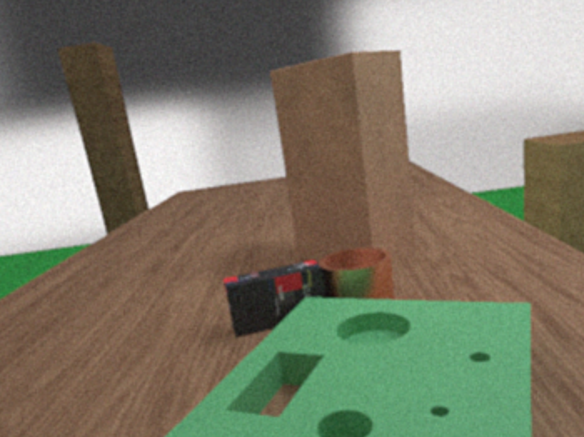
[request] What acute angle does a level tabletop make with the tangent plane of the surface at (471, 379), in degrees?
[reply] 0
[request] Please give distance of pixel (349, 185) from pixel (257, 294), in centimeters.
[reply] 17.5
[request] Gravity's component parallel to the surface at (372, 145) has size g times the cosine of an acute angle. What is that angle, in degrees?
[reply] 0
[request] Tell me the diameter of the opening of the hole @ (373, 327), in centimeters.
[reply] 5.2
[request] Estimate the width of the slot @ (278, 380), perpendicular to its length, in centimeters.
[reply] 3.3
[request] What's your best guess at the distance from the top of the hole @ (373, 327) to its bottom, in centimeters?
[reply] 1.5
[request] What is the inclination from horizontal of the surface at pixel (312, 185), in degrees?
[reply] 90
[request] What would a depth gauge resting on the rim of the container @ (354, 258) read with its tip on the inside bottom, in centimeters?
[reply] 3.7
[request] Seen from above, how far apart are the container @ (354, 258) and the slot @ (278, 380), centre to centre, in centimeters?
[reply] 18.1
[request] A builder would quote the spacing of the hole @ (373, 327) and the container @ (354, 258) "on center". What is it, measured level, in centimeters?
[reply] 11.3
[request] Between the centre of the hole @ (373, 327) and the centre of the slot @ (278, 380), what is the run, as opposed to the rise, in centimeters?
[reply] 8.5
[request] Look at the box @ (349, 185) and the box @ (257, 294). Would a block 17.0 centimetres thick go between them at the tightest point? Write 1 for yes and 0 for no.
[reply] 0
